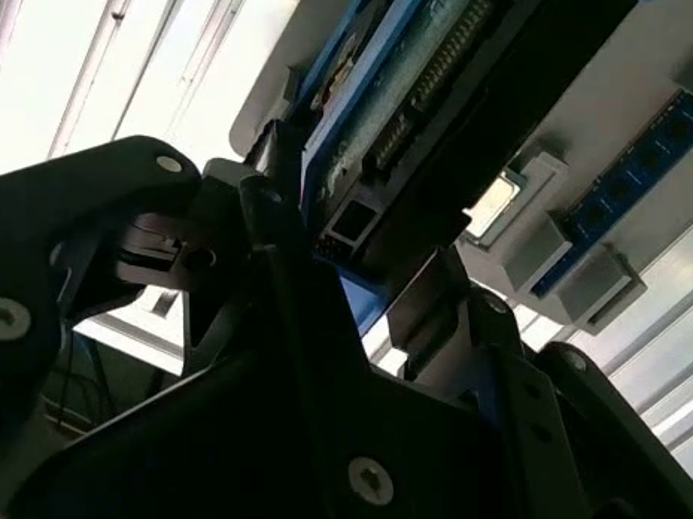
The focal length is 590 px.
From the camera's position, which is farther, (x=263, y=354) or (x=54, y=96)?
(x=54, y=96)

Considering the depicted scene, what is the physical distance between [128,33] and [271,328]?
8.17 inches

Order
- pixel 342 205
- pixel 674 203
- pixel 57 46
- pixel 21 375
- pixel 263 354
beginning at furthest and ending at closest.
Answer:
1. pixel 674 203
2. pixel 57 46
3. pixel 342 205
4. pixel 263 354
5. pixel 21 375

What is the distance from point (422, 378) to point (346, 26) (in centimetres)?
13.0

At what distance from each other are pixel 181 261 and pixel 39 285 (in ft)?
0.116

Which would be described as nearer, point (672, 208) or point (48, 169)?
point (48, 169)

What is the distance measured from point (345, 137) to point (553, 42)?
52mm

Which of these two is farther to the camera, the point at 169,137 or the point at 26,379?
the point at 169,137

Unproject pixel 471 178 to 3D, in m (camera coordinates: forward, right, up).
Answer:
(0.107, 0.022, 0.015)

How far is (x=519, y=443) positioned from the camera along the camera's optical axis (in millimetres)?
83

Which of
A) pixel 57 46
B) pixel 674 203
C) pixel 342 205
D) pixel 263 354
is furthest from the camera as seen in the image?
pixel 674 203

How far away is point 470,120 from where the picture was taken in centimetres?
10.2

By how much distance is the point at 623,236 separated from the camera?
29.4 centimetres

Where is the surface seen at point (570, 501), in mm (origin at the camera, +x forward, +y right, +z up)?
(78, 28, -31)

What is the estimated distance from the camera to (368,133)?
4.57 inches

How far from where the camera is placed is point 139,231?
9.8 cm

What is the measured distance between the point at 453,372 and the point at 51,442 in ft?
0.225

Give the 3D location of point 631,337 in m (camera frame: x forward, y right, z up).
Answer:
(0.342, 0.158, -0.043)

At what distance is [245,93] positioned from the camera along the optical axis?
257 mm

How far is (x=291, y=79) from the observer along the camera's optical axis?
0.799 ft

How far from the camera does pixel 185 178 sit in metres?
0.103

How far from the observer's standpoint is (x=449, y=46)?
0.100 metres

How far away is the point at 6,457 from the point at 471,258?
254 millimetres
